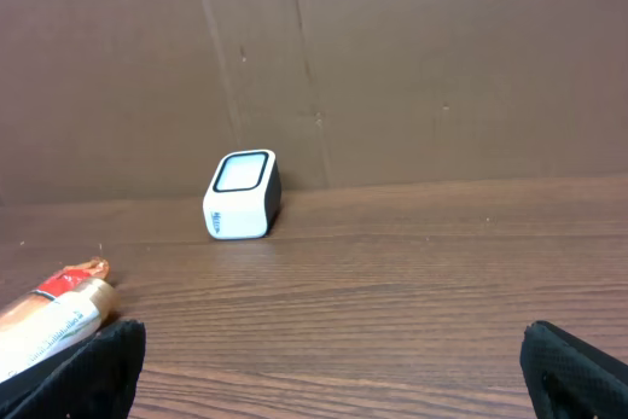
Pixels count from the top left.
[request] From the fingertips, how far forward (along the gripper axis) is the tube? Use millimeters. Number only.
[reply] 216
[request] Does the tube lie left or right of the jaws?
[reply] left
